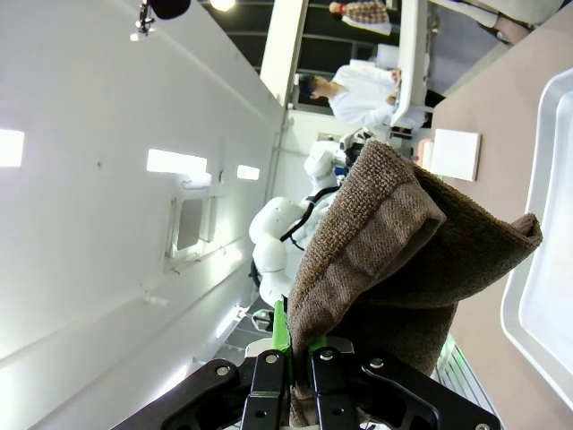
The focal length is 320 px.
the spot at pixel column 241, row 339 range from camera ... 4.65 m
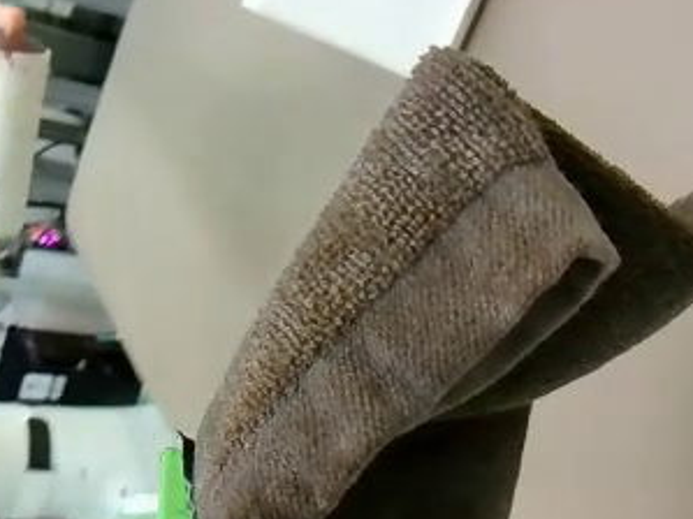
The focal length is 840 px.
the spot at pixel column 198, row 262 range from camera ... 0.63 m
